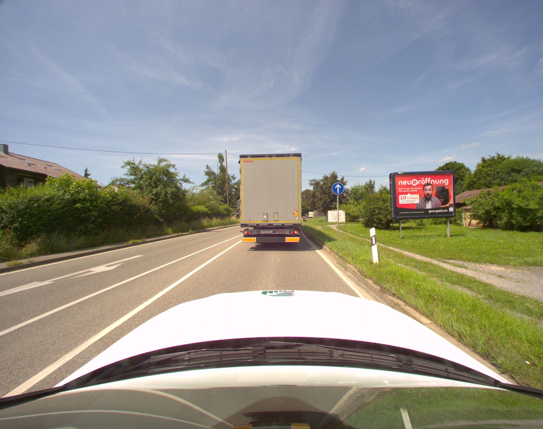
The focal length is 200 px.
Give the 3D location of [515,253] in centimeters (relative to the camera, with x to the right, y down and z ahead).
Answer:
(952, 156, 804)

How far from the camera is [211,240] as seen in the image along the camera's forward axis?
39.5ft

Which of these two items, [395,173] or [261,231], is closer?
[261,231]

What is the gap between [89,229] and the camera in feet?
32.8

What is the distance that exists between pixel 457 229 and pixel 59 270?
2271 centimetres

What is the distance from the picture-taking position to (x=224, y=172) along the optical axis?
4012cm

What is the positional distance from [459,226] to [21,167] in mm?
45433

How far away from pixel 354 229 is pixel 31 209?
20.4 m

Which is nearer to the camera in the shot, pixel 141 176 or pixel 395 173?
pixel 395 173

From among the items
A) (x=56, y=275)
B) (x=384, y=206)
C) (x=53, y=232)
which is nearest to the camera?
(x=56, y=275)

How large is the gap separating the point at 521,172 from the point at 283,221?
1871 inches

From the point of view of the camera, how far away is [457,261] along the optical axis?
7.39 m

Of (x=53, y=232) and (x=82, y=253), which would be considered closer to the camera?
(x=82, y=253)

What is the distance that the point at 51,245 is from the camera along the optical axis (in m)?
8.04

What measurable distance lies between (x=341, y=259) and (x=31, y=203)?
1161 cm

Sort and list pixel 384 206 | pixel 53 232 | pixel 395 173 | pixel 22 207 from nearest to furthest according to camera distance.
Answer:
pixel 22 207
pixel 53 232
pixel 395 173
pixel 384 206

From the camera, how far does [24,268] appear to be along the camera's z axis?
6.08 m

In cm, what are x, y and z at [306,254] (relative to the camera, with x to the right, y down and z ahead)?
(123, 161, 796)

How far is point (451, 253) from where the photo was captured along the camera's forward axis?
27.6 feet

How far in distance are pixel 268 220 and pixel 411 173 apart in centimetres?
979

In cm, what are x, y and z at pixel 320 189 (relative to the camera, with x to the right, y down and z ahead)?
(797, -414, 3554)

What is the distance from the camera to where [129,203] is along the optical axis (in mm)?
12175

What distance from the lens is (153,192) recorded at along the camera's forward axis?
15.1 m
